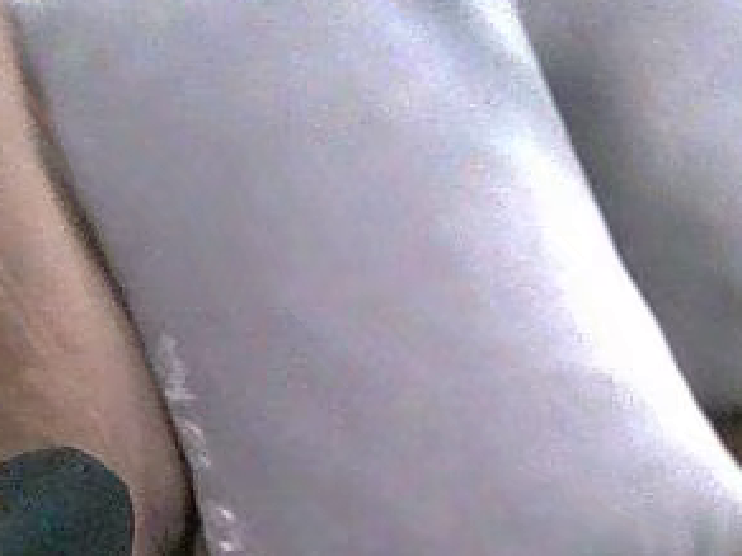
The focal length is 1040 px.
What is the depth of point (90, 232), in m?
0.534
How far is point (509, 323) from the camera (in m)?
0.481
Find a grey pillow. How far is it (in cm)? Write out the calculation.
Position in the image: (445, 435)
Edges: (140, 329), (578, 173)
Apparent size = sqrt((578 - 140)**2 + (329 - 173)**2) = 465 px
Physical size ~ 23.1 cm
Depth = focal length * physical size / apparent size = 1040 * 23.1 / 465 = 51.7 cm
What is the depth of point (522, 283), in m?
0.482
